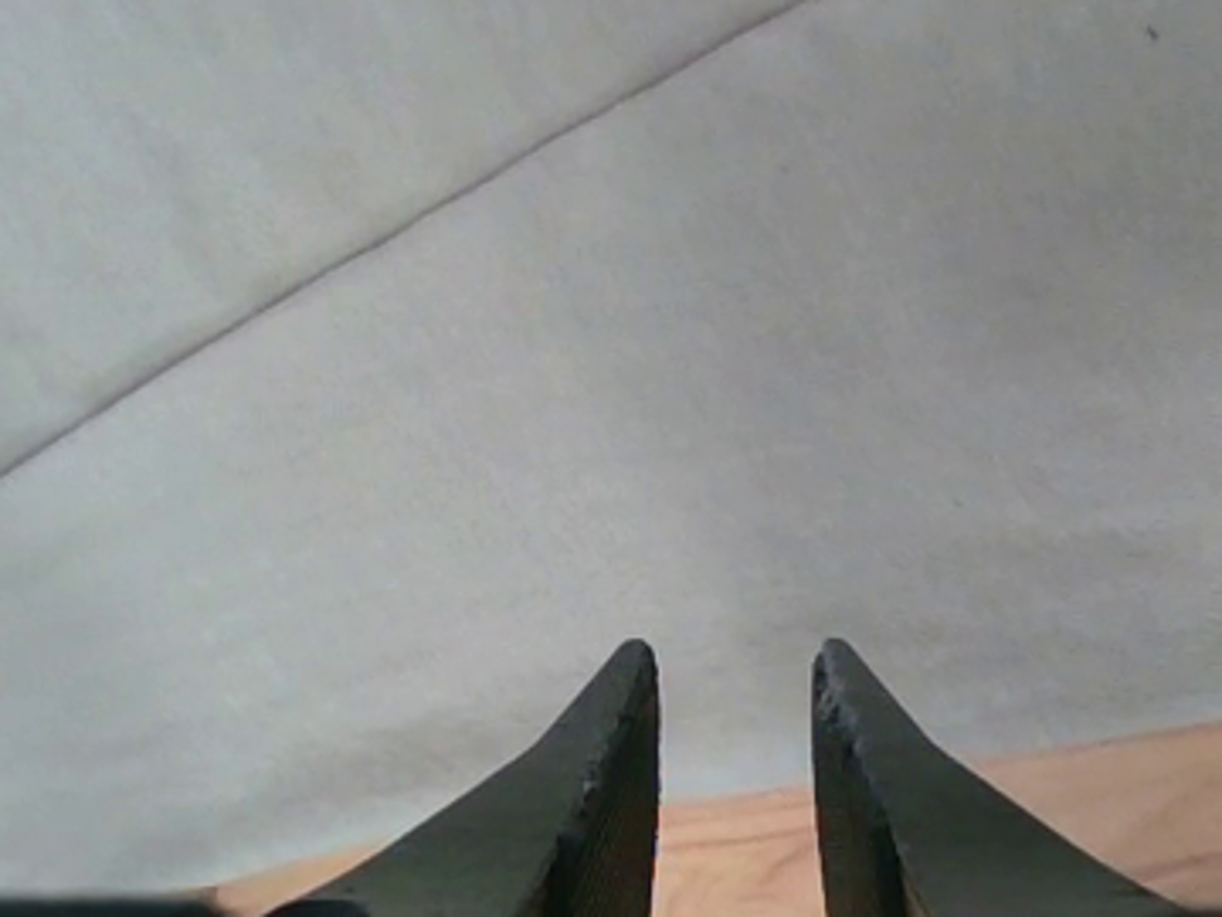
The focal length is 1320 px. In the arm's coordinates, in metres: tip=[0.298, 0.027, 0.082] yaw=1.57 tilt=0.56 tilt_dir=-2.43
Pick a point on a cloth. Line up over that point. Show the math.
Cloth: at (395, 202)
Spot straight below the gripper: (900, 458)
Error right in the picture ≈ -0.088 m
Error up in the picture ≈ 0.033 m
Picture right, in the arm's axes = (cos(yaw), sin(yaw)) = (cos(1.57), sin(1.57)) = (0.001, 1.000)
Picture up, in the arm's axes = (-sin(yaw), cos(yaw)) = (-1.000, 0.001)
Move = error right * picture right + error up * picture up = -0.088 * (0.001, 1.000) + 0.033 * (-1.000, 0.001) = (-0.033, -0.088) m
Target = tip + move = (0.298, 0.027) + (-0.033, -0.088) = (0.265, -0.061) m
Length of the move = sqrt((-0.033)^2 + (-0.088)^2) = 0.094 m
Lined up before moving (within 0.02 m)? 0.094 >= 0.02, so no
